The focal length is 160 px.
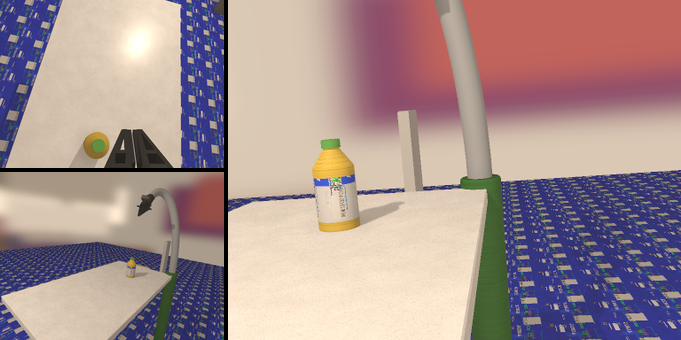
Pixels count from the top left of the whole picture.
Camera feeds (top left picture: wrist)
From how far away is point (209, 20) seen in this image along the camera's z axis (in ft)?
5.885

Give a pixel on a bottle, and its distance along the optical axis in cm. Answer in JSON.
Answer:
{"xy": [96, 145], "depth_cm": 36.3}

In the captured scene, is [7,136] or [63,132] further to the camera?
[7,136]

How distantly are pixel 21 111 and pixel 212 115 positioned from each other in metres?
1.552

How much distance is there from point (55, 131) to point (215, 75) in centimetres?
161.5

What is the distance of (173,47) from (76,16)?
16.78 inches

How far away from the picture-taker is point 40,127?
484mm

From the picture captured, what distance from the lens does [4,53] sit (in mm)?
1232

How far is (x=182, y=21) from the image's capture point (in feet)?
5.618

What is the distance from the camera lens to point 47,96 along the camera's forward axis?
520 millimetres

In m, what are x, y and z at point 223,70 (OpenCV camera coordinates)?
(1.120, -0.133, 1.585)

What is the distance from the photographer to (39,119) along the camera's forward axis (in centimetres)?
49.1

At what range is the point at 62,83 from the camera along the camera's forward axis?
545 mm

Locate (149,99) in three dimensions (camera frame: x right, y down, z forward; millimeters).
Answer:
(140, 58, 585)

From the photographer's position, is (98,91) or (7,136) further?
(7,136)

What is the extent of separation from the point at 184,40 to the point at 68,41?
139.5 cm

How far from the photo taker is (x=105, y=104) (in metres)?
0.547
